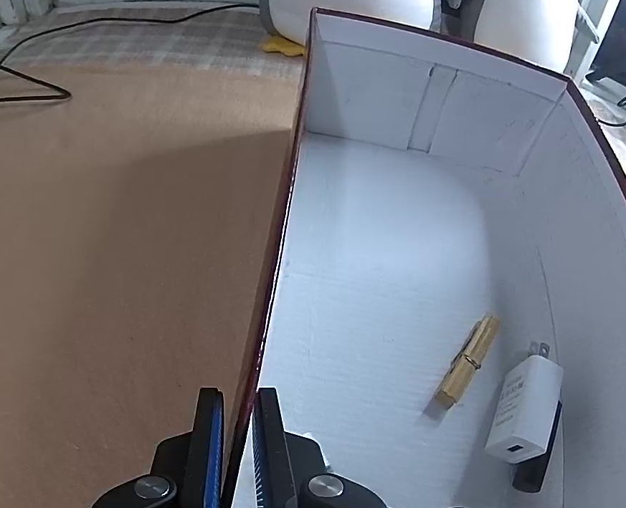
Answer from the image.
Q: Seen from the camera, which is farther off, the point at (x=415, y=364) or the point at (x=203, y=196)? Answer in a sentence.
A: The point at (x=203, y=196) is the farther one.
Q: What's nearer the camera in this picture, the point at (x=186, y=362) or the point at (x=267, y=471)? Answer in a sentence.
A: The point at (x=267, y=471) is in front.
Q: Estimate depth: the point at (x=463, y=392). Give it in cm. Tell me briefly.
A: 21 cm, roughly.
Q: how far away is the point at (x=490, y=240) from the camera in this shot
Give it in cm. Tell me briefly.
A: 29 cm or so.
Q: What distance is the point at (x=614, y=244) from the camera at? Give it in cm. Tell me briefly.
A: Somewhere near 20 cm.
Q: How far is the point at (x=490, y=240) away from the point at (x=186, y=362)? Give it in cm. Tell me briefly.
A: Approximately 21 cm.
